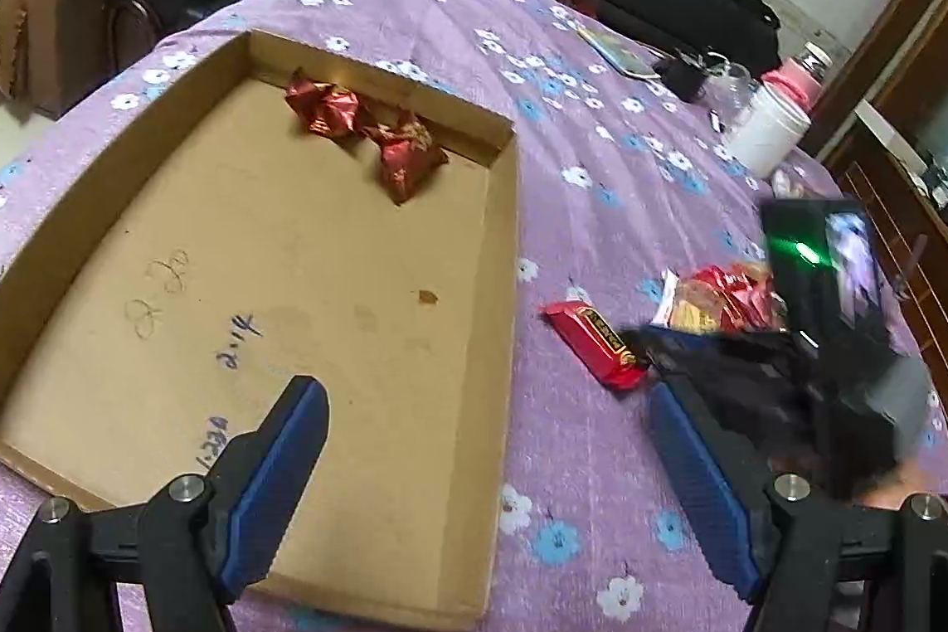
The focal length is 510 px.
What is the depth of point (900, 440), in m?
0.13
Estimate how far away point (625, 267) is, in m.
0.36
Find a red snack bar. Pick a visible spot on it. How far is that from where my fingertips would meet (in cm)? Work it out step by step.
Where the fingertips would meet: pixel (489, 377), depth ≈ 13.1 cm
Red snack bar: pixel (583, 329), depth ≈ 28.0 cm
Forward = object depth − fingertip depth = 28.0 − 13.1 = 14.9 cm
Right of the fingertips ≈ 5.2 cm
Down from the fingertips ≈ 1.3 cm
Distance = √(forward² + right² + down²) = √(14.9² + 5.2² + 1.3²) = 15.8 cm
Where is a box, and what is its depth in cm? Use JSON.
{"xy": [228, 250], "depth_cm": 22.5}
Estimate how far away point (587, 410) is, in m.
0.26
